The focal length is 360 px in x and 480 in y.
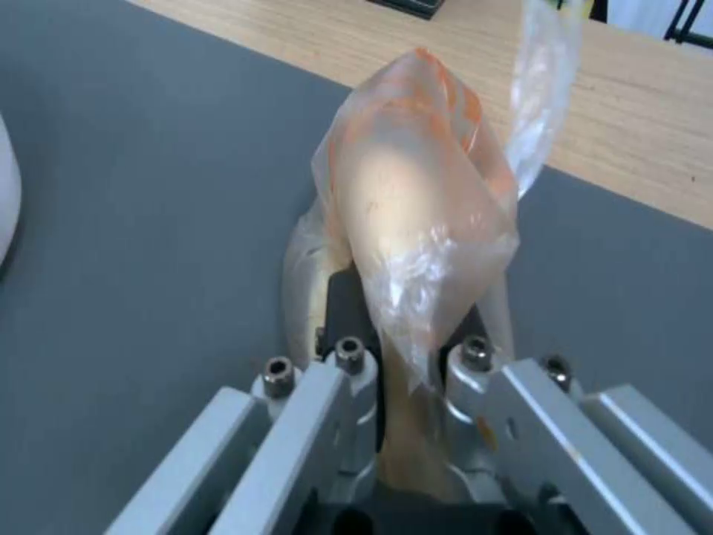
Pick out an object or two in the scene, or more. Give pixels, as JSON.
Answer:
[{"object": "plastic-wrapped bun", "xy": [416, 223]}]

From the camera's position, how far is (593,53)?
30.3cm

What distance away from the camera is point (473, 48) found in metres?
0.298

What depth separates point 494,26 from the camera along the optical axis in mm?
321

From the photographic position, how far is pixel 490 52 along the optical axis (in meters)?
0.295

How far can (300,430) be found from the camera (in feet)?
0.220

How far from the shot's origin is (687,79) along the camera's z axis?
0.289m
